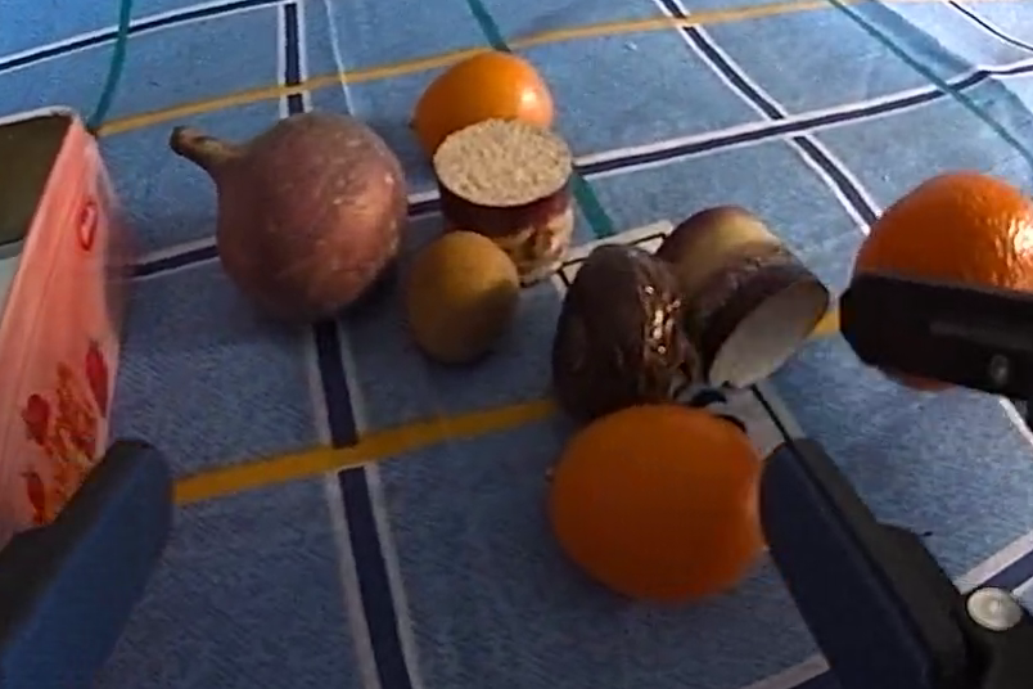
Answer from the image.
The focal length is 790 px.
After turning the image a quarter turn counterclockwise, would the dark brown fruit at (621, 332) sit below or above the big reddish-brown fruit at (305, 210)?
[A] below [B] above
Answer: B
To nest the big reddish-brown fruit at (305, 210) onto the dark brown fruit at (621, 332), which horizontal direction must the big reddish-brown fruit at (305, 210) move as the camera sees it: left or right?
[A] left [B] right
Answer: B
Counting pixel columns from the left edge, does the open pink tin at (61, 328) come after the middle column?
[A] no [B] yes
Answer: A
